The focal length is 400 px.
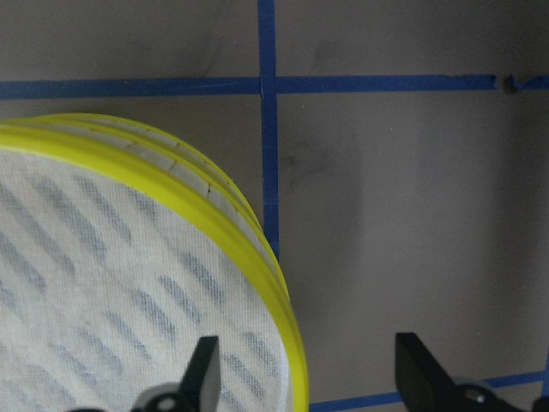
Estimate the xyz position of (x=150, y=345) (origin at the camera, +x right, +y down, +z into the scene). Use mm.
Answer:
(-60, 66, 183)

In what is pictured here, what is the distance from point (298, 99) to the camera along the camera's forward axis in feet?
0.81

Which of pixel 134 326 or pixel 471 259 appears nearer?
pixel 134 326

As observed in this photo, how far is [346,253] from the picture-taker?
0.28 meters

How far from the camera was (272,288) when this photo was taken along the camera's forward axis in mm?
153

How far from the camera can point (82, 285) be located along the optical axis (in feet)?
0.56

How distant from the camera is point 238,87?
24.1cm

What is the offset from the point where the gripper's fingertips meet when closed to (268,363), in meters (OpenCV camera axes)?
(-0.016, 0.017, 0.032)

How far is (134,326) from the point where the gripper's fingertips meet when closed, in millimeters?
79

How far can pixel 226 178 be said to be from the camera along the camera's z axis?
0.787 feet

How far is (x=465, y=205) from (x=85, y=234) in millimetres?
246

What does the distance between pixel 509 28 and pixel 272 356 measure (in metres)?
0.25

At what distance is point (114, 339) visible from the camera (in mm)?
180

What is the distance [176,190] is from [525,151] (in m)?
0.26

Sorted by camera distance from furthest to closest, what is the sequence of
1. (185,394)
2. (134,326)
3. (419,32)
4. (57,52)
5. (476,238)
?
1. (476,238)
2. (419,32)
3. (57,52)
4. (134,326)
5. (185,394)

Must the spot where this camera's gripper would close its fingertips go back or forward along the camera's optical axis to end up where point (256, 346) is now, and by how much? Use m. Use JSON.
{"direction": "forward", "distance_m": 0.030}

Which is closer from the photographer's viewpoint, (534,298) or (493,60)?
(493,60)

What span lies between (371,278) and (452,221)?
7.1cm

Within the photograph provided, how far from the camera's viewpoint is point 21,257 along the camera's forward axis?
0.541 ft

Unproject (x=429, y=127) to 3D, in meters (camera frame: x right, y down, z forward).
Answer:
(0.101, -0.051, 0.266)

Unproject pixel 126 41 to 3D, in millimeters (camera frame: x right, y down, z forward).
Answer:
(-87, -92, 225)

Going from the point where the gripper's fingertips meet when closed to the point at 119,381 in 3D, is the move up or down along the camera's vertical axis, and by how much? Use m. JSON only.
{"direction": "down", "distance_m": 0.024}

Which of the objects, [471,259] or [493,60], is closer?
[493,60]

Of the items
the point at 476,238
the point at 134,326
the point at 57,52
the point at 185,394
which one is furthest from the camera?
the point at 476,238

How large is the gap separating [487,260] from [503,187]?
2.21 inches

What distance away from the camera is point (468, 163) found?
27.7cm

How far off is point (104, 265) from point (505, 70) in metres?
0.27
